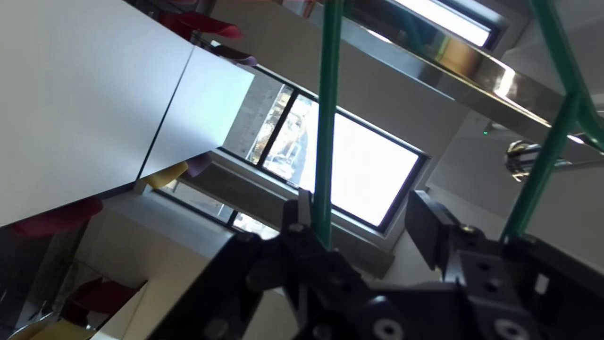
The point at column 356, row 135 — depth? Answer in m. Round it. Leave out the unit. 3.6
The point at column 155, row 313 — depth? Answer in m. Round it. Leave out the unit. 3.1
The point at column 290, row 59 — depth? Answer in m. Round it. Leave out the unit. 3.4
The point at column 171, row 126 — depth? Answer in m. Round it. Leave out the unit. 1.8
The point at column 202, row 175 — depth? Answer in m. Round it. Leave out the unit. 3.4
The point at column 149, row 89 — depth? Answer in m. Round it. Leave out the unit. 1.4
